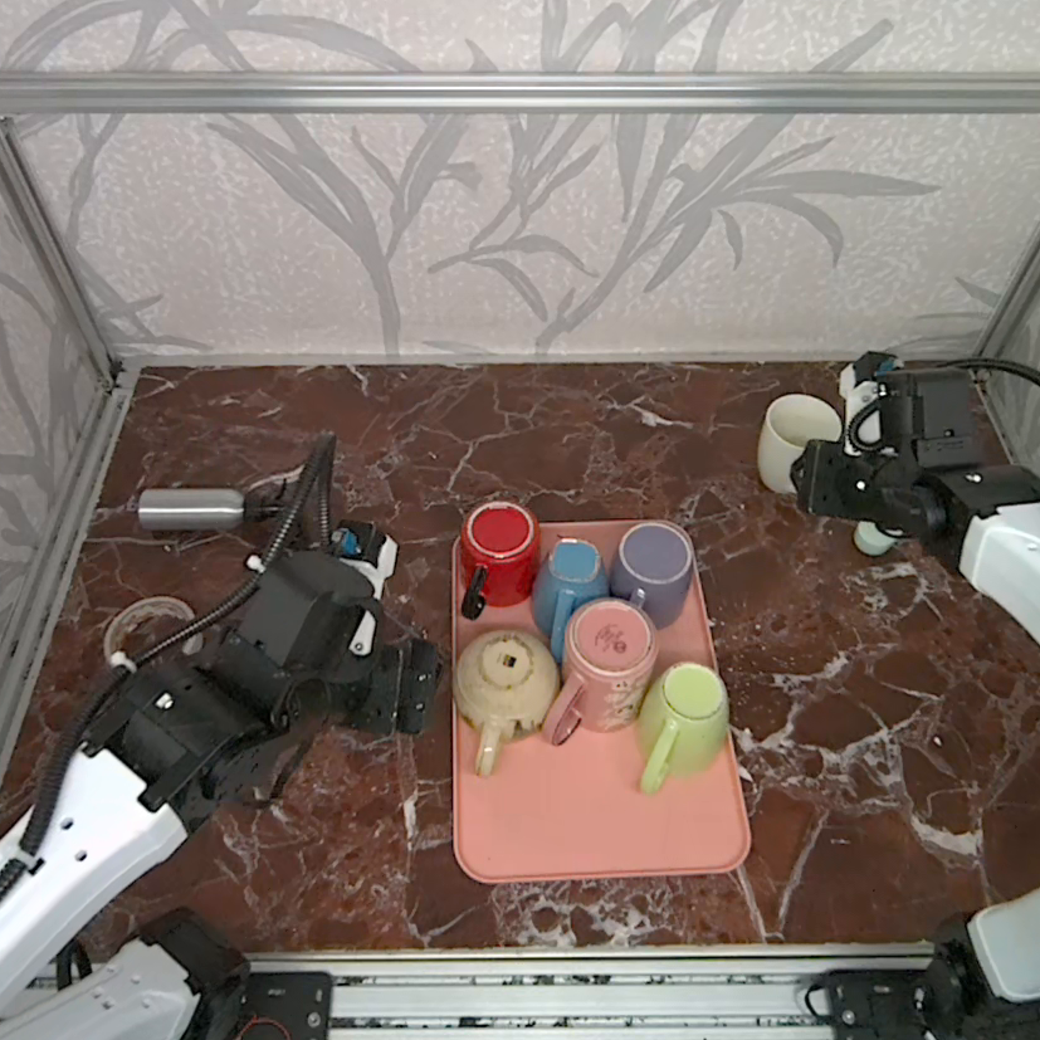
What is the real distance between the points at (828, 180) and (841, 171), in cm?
1.8
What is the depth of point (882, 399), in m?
0.719
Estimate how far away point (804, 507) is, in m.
0.810
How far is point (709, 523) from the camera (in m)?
1.081
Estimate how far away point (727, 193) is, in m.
1.093
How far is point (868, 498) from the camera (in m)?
0.763
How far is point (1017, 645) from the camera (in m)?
0.976
